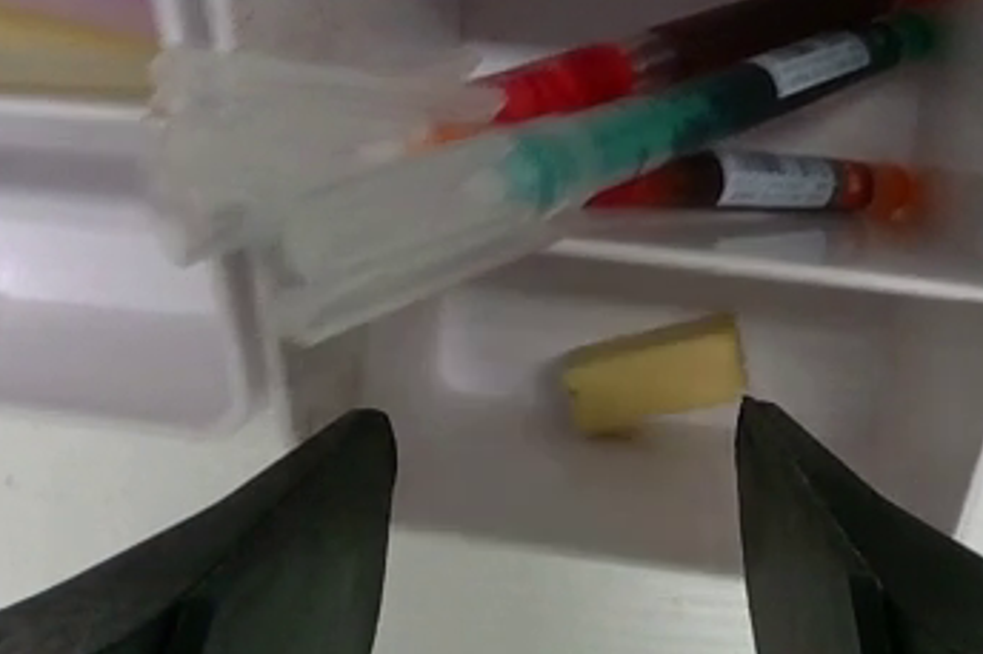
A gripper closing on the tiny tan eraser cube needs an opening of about 1.6 cm.
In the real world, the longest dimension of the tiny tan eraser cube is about 3.4 cm.
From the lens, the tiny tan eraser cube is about 21.7 cm away.
